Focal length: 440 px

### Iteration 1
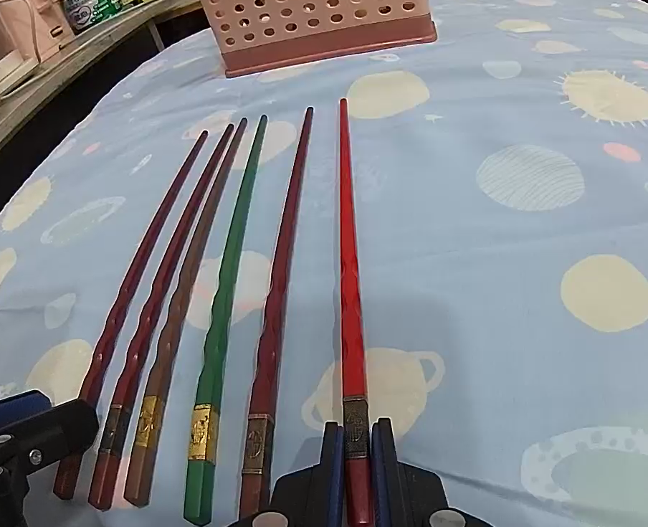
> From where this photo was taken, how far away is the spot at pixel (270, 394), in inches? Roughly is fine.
6 in
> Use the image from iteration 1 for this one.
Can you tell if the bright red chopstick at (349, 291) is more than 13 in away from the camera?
no
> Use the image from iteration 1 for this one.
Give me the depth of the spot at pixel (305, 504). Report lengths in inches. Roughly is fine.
3 in

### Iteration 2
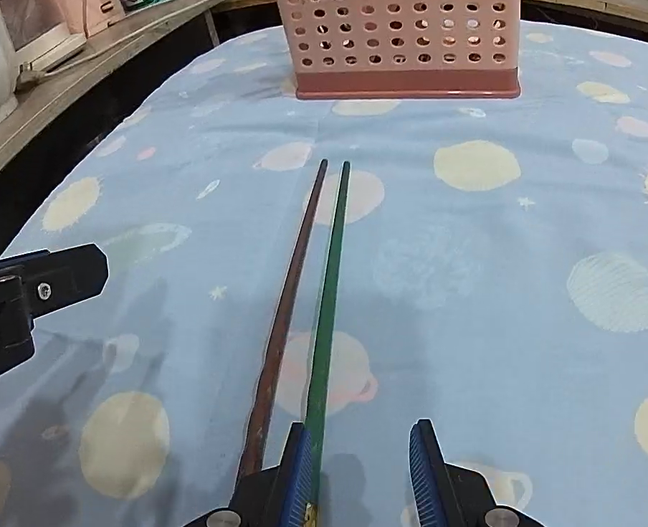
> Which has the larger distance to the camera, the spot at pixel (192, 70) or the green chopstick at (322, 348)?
the spot at pixel (192, 70)

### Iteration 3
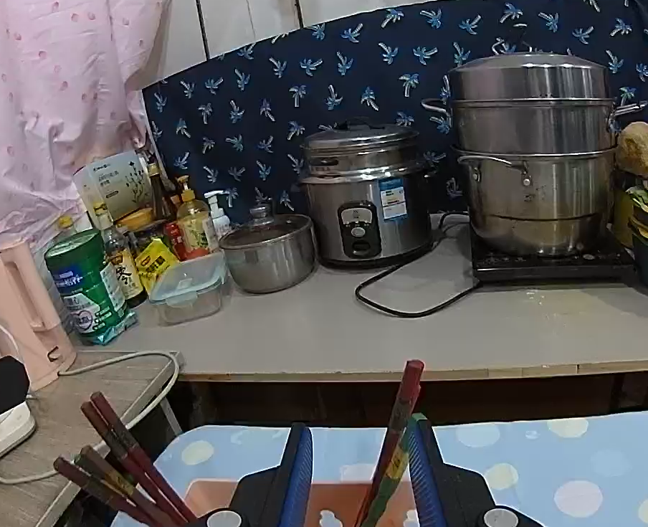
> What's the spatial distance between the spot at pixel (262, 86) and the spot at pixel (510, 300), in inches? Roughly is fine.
31 in
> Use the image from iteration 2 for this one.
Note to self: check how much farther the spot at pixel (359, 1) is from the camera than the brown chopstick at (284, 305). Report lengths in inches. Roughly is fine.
3 in
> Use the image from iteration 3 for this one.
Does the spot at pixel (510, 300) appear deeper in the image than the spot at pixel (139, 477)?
yes

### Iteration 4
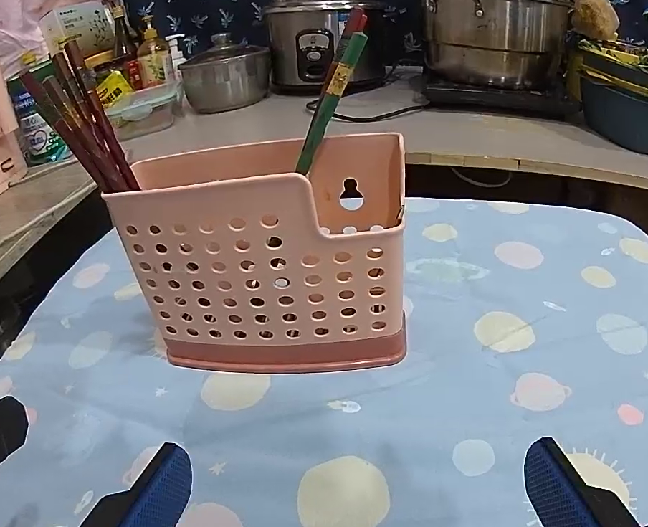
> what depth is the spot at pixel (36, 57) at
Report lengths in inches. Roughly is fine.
33 in
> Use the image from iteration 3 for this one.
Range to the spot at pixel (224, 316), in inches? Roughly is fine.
31 in
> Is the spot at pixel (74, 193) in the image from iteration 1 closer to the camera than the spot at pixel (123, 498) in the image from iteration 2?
no
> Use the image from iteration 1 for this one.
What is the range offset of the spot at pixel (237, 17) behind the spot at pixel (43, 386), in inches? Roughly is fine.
6 in
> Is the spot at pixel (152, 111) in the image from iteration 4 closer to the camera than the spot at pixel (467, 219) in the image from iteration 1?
no
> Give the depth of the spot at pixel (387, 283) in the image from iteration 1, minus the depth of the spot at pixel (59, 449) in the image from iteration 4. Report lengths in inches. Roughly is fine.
-4 in
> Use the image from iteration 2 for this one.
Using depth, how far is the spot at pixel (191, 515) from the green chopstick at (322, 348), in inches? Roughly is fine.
3 in
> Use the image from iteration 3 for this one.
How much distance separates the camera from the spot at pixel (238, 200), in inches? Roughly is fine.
49 in
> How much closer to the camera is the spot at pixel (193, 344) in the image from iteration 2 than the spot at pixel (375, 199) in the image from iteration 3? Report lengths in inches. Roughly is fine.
23 in
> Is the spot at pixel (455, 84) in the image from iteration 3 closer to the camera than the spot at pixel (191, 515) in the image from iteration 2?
no
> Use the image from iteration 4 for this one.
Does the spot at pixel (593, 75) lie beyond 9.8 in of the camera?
yes
